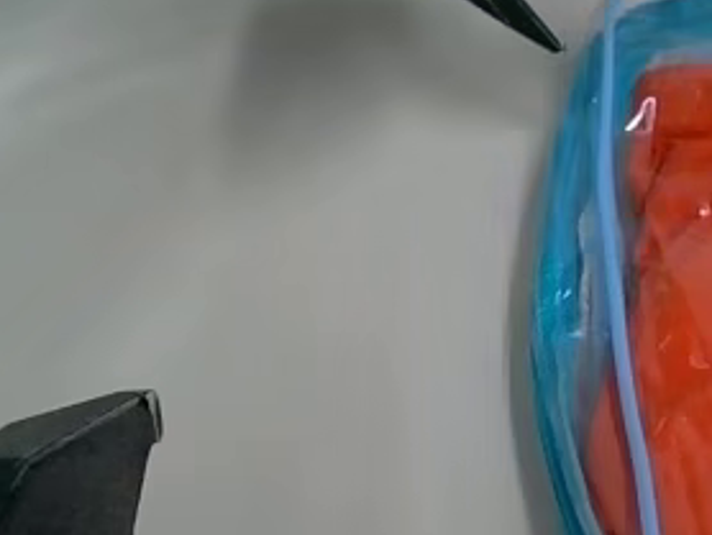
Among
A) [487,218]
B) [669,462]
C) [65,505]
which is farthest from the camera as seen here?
[487,218]

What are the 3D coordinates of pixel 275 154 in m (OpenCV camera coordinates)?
(-0.026, -0.036, 0.338)

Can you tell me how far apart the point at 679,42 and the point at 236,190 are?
0.151 meters

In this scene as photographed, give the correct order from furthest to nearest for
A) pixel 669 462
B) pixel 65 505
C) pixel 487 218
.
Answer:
pixel 487 218 > pixel 669 462 > pixel 65 505

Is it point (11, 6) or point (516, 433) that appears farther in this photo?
point (11, 6)

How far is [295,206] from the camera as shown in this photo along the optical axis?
321mm

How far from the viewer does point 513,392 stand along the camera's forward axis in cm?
26.6

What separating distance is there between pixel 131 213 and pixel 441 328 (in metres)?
0.107

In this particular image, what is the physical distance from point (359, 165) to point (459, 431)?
0.354ft

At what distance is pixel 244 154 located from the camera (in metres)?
0.339

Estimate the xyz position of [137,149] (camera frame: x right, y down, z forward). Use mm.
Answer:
(-71, -38, 345)

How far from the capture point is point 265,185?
0.329 m

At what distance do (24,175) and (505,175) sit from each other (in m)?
0.155

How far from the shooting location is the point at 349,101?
354mm

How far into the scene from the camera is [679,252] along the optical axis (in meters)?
0.255

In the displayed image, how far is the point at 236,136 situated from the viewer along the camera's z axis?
0.346 metres

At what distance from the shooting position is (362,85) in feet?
1.179

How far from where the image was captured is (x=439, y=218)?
1.026ft

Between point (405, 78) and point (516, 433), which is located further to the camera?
point (405, 78)

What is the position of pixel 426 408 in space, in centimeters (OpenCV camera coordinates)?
(1.9, 3.7, 26.5)

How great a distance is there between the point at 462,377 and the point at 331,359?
3.6 cm

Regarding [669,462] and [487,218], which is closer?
[669,462]

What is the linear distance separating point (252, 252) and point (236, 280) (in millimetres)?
12
